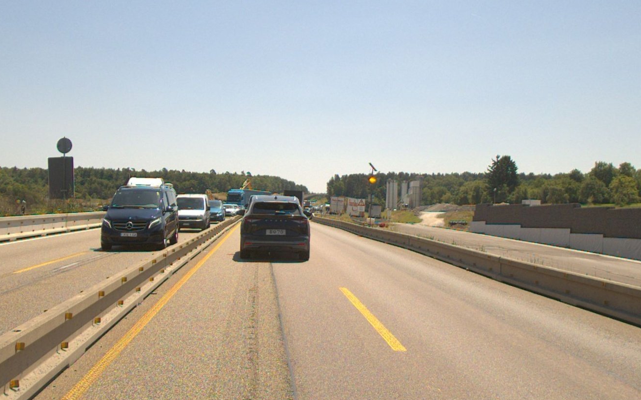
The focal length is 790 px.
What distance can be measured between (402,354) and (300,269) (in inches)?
379

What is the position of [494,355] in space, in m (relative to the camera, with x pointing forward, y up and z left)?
(8.30, -1.54, -1.80)

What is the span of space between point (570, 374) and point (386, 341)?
2.08 metres

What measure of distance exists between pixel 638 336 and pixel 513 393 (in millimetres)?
4190

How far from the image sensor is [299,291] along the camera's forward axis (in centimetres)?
1322

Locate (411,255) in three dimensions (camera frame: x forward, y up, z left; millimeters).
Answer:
(24547, -1637, -2798)

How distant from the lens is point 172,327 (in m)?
9.32

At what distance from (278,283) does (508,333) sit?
5690mm

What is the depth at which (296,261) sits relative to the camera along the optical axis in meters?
19.8

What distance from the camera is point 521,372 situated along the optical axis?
7.41 m

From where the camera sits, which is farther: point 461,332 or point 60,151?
point 60,151

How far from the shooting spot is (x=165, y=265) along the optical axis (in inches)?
586

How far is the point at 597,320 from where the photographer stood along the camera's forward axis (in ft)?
37.9

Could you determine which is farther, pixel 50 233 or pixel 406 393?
pixel 50 233

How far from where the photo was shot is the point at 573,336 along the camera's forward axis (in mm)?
9748

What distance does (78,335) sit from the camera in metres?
7.58

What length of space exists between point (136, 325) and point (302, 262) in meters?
10.2

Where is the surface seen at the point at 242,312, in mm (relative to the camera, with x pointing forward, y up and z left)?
(10601, -1440, 1057)

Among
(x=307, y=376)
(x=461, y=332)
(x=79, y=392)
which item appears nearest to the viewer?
(x=79, y=392)

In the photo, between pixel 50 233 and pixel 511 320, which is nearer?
pixel 511 320

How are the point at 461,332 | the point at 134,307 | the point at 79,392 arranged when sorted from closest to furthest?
the point at 79,392 → the point at 461,332 → the point at 134,307

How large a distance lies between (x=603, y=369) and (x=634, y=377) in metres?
0.34

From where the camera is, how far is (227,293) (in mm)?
12708
